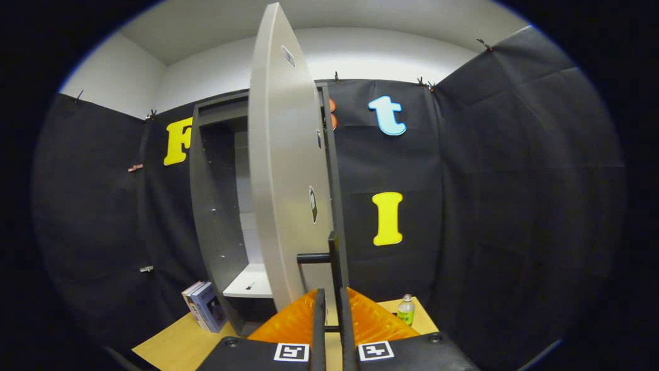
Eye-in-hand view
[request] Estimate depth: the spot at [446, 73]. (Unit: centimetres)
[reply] about 98.3 cm
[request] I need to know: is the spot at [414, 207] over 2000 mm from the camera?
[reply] no
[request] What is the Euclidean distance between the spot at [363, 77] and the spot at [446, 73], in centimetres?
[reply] about 58.8 cm
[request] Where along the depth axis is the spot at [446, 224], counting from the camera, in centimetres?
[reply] about 95.1 cm
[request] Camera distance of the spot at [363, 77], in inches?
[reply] about 39.2 in
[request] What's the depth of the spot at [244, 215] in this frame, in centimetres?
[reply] about 73.2 cm
